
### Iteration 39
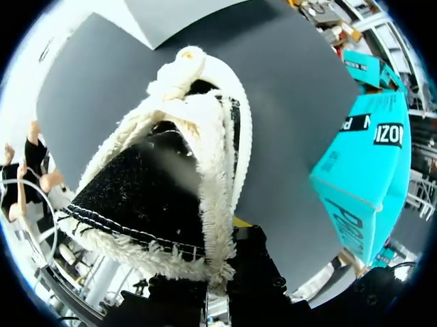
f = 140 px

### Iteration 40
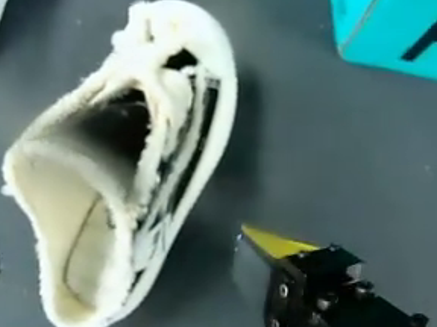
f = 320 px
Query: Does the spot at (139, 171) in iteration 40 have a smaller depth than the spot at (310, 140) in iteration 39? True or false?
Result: true
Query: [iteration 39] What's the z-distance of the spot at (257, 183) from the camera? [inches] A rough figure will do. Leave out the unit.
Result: 9
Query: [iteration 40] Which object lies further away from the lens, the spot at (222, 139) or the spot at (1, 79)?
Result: spot at (1, 79)
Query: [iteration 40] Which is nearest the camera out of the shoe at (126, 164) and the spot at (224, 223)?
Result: shoe at (126, 164)
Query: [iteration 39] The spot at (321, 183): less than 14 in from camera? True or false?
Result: true
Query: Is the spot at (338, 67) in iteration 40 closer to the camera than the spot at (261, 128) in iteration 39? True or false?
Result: false
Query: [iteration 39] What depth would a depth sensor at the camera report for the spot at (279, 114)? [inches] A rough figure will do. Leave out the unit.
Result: 8
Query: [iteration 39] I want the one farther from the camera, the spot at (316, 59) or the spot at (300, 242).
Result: spot at (300, 242)
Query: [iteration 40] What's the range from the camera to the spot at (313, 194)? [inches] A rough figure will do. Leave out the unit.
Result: 10
